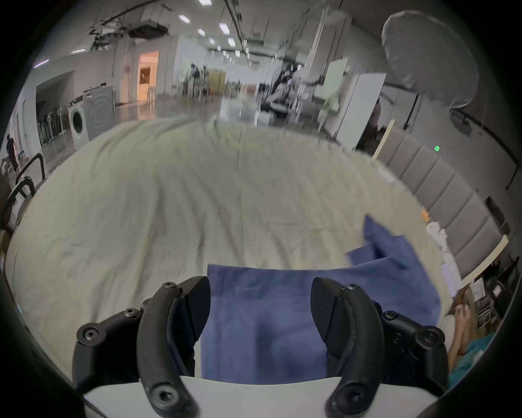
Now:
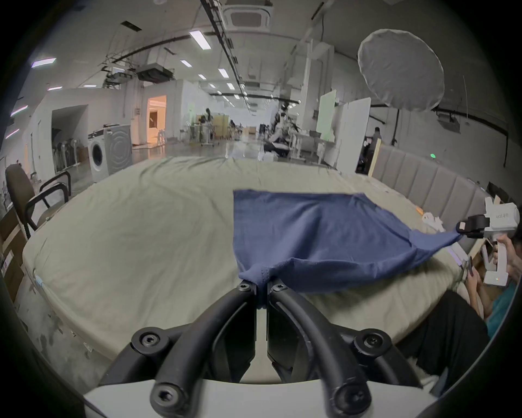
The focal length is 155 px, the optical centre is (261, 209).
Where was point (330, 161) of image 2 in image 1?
[331, 129]
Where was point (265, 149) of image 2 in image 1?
[262, 109]
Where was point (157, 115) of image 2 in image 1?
[149, 70]
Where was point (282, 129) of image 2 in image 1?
[283, 91]
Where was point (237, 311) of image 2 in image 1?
on the gripper
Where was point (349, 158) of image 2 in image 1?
[352, 131]
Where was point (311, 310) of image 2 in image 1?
on the gripper
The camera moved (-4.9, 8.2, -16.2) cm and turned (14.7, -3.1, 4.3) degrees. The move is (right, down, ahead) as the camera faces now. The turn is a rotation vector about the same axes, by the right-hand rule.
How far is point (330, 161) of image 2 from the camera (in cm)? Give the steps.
In image 1: (331, 129)
Lens distortion: too large to triangulate
Depth ~ 382.4 cm
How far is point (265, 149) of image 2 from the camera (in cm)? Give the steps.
In image 1: (262, 109)
Lens distortion: too large to triangulate
Depth ~ 403.0 cm
